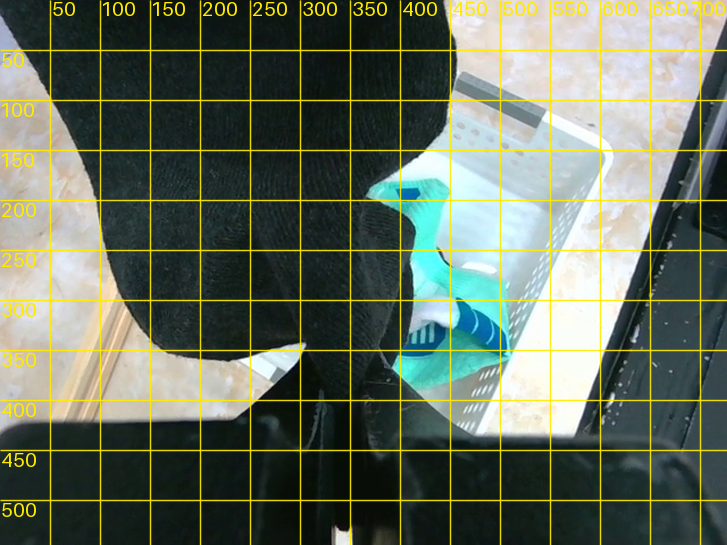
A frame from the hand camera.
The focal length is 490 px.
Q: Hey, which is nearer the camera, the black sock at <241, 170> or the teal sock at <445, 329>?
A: black sock
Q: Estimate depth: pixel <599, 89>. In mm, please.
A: 520
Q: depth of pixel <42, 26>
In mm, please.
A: 82
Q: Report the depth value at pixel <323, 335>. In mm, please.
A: 96
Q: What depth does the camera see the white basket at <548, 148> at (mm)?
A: 428
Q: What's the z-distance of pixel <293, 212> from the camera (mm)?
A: 90
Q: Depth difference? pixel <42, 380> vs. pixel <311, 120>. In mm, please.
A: 334
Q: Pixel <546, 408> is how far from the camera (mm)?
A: 416
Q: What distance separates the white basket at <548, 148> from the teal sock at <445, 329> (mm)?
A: 185
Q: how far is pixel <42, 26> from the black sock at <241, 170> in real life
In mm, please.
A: 41
